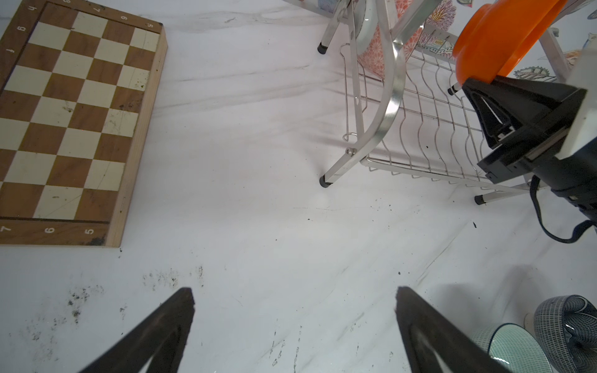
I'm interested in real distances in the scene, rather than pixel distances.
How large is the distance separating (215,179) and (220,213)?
3.9 cm

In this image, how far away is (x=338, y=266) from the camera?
0.26 meters

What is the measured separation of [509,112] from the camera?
0.673 feet

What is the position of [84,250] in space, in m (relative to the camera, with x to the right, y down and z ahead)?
(-0.194, 0.059, 0.191)

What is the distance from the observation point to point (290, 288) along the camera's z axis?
0.781 ft

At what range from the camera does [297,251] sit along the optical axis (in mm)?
252

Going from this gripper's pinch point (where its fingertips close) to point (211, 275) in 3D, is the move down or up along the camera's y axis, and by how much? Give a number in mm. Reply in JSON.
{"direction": "down", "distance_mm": 41}

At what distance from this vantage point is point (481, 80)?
221 millimetres

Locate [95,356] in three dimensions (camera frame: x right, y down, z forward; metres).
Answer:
(-0.167, 0.137, 0.175)

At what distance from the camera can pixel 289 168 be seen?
0.28 m

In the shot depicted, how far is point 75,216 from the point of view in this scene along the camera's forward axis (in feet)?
0.57

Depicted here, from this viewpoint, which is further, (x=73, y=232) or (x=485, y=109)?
(x=485, y=109)

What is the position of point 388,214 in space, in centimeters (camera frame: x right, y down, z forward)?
(13.8, 4.6, 31.0)

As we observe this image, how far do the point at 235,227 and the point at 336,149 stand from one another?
0.18m

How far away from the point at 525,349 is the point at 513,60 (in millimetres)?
332

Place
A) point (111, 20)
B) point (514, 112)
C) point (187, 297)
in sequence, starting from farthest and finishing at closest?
point (111, 20)
point (514, 112)
point (187, 297)

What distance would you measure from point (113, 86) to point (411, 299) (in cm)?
29.8

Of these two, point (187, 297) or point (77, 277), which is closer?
point (187, 297)

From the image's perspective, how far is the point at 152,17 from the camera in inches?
11.02

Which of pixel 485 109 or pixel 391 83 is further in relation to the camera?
pixel 485 109

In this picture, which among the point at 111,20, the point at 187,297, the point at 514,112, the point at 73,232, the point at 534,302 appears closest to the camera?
the point at 187,297

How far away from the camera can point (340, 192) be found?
0.29 m

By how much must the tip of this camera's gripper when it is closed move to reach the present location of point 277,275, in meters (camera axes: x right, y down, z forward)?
(-0.020, 0.049, 0.143)

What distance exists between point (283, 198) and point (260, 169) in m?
0.04

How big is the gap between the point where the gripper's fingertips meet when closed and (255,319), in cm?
15.5

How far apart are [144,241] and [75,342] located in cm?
8.4

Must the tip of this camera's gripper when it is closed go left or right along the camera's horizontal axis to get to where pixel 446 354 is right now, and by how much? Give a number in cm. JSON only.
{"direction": "right", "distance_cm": 4.9}
